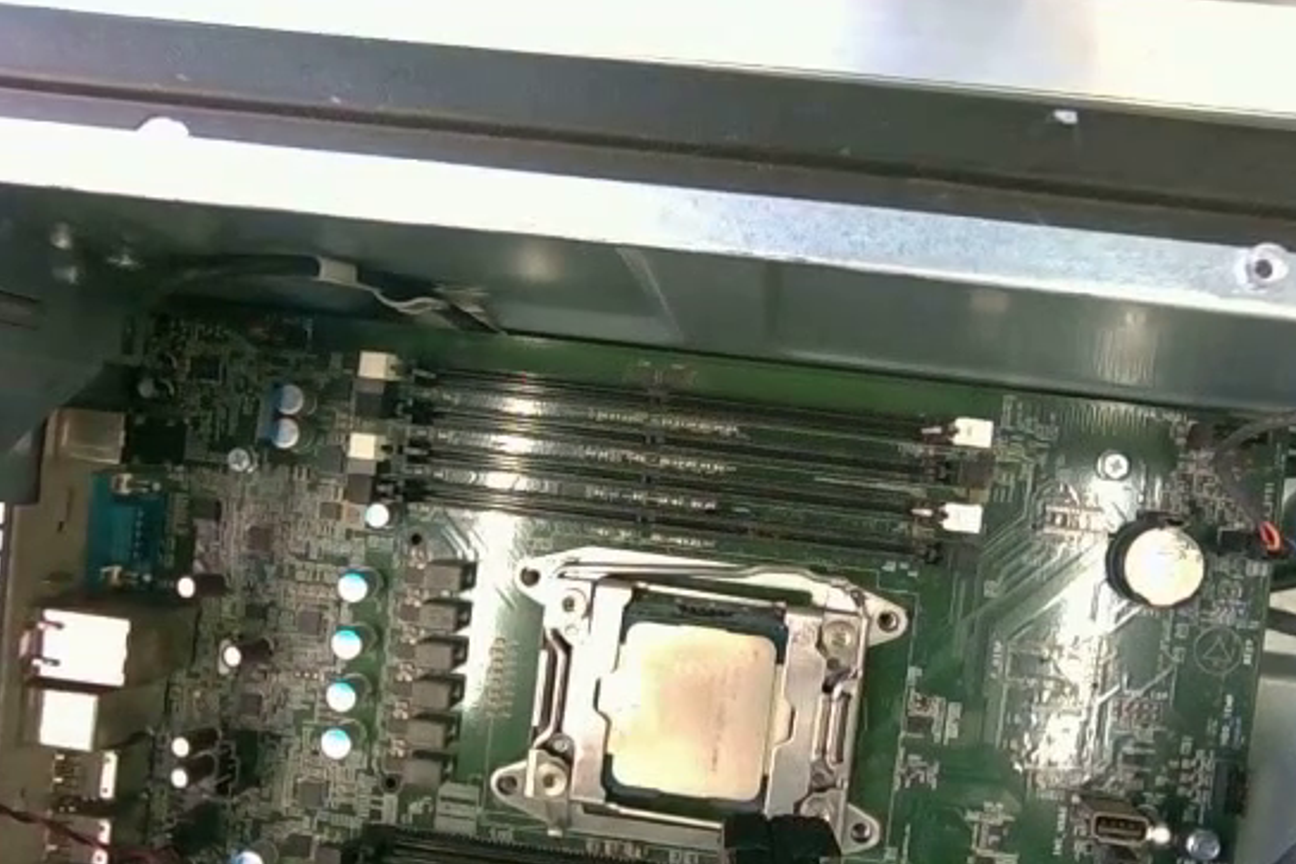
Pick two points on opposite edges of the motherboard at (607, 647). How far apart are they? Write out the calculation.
Real size: about 29.7 cm
Opposite edges: (169, 683), (1266, 594)
Apparent size = sqrt((1266 - 169)^2 + (683 - 594)^2) = 1101 px
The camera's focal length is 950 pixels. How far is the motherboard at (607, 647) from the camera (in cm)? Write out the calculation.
Distance from the camera = focal length * real size / apparent size = 950 * 29.7 / 1101 = 25.6 cm
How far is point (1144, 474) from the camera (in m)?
0.246
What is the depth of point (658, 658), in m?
0.245
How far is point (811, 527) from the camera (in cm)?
24.8
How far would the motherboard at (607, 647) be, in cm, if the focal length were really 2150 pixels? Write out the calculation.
Distance from the camera = focal length * real size / apparent size = 2150 * 29.7 / 1101 = 58.0 cm
